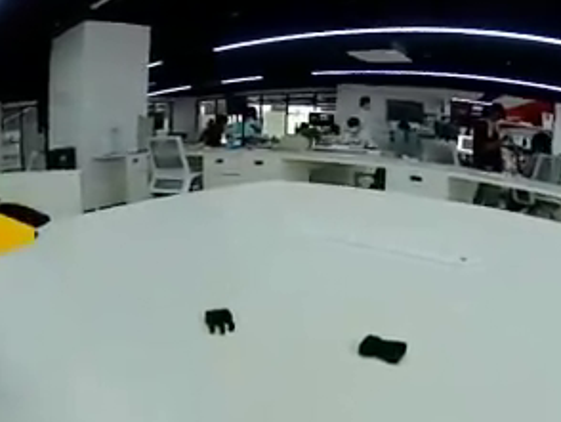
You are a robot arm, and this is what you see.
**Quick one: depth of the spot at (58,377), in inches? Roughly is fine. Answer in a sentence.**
The range from the camera to the spot at (58,377) is 8 in.

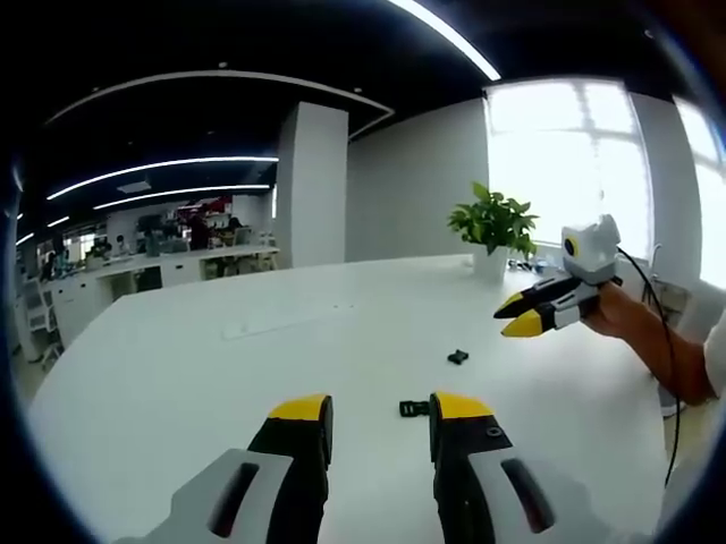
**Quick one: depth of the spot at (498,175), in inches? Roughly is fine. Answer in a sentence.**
The range from the camera to the spot at (498,175) is 83 in.

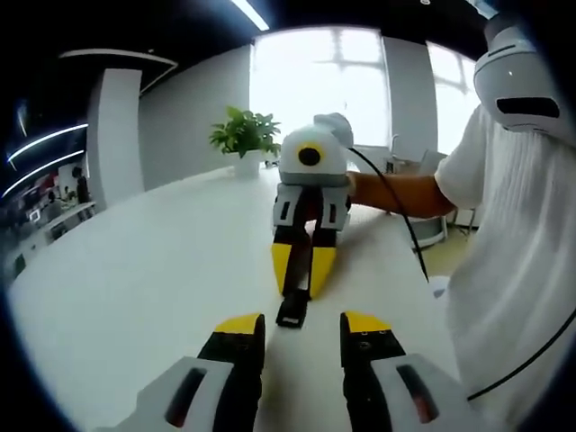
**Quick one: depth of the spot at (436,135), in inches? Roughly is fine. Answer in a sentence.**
The range from the camera to the spot at (436,135) is 65 in.

